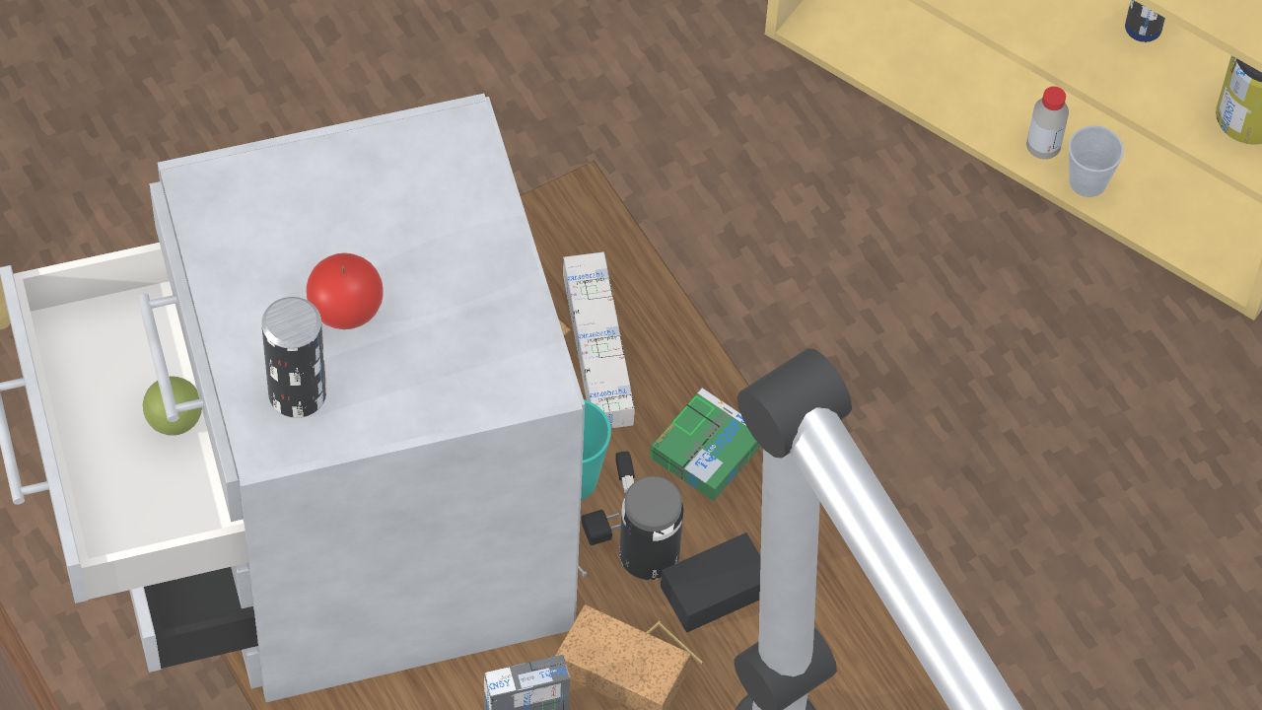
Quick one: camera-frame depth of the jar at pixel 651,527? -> 3.89 meters
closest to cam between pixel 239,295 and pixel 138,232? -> Pixel 239,295
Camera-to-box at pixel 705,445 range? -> 4.04 meters
